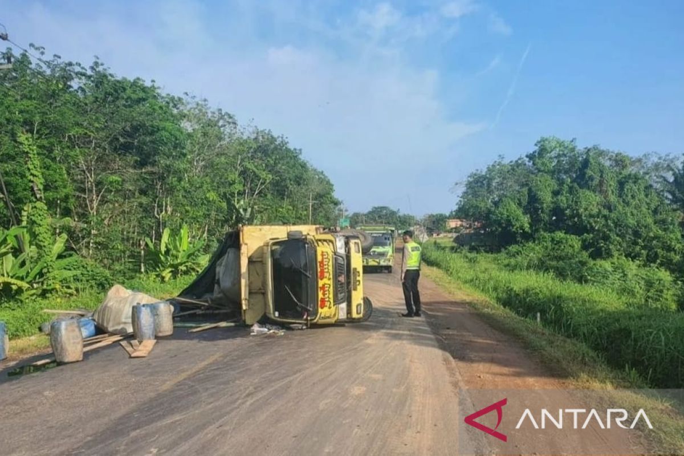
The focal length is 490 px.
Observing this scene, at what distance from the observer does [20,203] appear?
1365 centimetres

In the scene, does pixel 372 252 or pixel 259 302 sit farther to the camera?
pixel 372 252

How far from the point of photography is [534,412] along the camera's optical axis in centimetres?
489

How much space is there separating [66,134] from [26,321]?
6.96 m

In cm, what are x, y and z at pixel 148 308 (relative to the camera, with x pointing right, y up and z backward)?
(-333, -138, -850)

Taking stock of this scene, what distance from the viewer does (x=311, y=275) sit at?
8102 mm

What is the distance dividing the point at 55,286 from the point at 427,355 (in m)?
10.2

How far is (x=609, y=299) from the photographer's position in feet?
42.4

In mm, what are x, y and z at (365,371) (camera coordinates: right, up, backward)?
(300, -1820, -6277)

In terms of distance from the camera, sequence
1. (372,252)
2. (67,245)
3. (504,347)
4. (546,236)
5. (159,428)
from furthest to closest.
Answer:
(546,236) → (372,252) → (67,245) → (504,347) → (159,428)

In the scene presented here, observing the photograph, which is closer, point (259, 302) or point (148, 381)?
point (148, 381)

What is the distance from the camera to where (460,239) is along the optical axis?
150 feet

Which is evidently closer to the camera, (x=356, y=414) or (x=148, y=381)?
(x=356, y=414)

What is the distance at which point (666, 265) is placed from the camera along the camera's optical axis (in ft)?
81.2

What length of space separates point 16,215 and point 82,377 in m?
9.34

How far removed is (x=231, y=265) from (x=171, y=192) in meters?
9.89

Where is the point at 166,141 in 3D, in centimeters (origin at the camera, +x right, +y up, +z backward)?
(-626, 309, -1759)

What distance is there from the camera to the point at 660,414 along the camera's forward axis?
4688mm

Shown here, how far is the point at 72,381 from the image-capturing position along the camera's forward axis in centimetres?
627

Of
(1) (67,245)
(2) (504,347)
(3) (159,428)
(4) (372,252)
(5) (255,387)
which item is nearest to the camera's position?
(3) (159,428)

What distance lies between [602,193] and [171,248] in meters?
33.5

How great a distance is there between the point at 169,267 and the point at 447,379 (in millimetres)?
12303

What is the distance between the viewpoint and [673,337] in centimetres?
769
